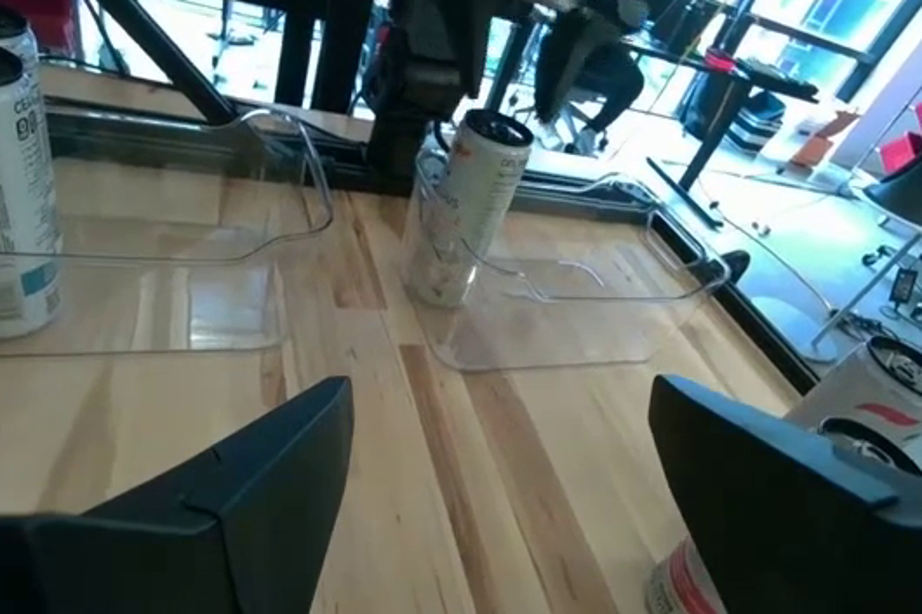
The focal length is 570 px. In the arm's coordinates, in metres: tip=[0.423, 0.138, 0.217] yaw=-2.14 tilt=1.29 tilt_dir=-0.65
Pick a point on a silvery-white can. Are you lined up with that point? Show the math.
Silvery-white can: at (463, 197)
Going straight down, the gripper lands: below the image
Offset right in the image: about 0.026 m
Offset up in the image: about 0.298 m
Image right, in the arm's axes = (cos(yaw), sin(yaw)) = (cos(-2.14), sin(-2.14)) = (-0.539, -0.842)
Image up, in the arm's axes = (-sin(yaw), cos(yaw)) = (0.842, -0.539)
Move = offset right * image right + offset up * image up = 0.026 * (-0.539, -0.842) + 0.298 * (0.842, -0.539) = (0.237, -0.183) m
Target = tip + move = (0.423, 0.138) + (0.237, -0.183) = (0.660, -0.045) m
Distance to move = sqrt(0.237^2 + (-0.183)^2) = 0.299 m
Lined up (within 0.02 m)? 0.299 >= 0.02, so no
